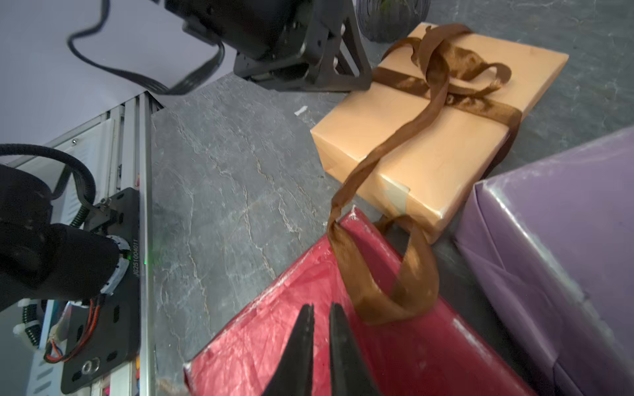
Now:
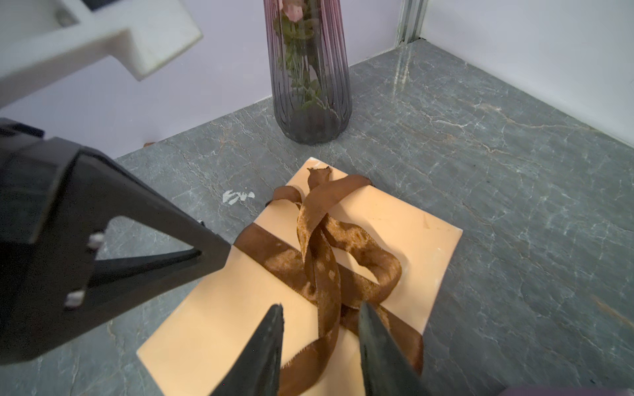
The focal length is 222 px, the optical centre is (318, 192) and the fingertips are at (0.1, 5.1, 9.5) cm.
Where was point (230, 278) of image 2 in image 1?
[368, 97]
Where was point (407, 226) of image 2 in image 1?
[513, 55]
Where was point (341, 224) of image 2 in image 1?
[458, 51]
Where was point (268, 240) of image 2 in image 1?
[393, 74]
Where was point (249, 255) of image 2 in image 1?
[381, 83]
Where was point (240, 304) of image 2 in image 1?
[379, 109]
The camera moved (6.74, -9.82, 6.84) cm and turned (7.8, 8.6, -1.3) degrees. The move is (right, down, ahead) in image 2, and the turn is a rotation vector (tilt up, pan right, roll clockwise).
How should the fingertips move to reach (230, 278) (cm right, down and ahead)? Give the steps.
Same point in image 1: (368, 97)
Lens distortion: small, but non-square pixels can throw off triangulation
Estimated depth ~ 14.1 cm
Right of the camera ~ -5.6 cm
Down from the camera ~ 5.1 cm
From the fingertips = (right, down, depth) - fingertips = (-5.6, 5.1, 14.1) - (0.1, 5.1, 9.5) = (-5.7, 0.0, 4.6) cm
Between the fingers? no
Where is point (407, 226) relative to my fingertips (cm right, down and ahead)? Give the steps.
Same point in image 1: (513, 55)
Lens distortion: small, but non-square pixels can throw off triangulation
Estimated depth ~ 15.2 cm
Right of the camera = (x - centre x) * depth / focal length = (407 - 318) * 15.2 / 222 = 6.1 cm
Down from the camera = (y - centre y) * depth / focal length = (226 - 192) * 15.2 / 222 = 2.3 cm
From the fingertips = (right, down, depth) - fingertips = (6.1, 2.3, 15.2) - (0.1, 5.1, 9.5) = (6.0, -2.8, 5.7) cm
Between the fingers? no
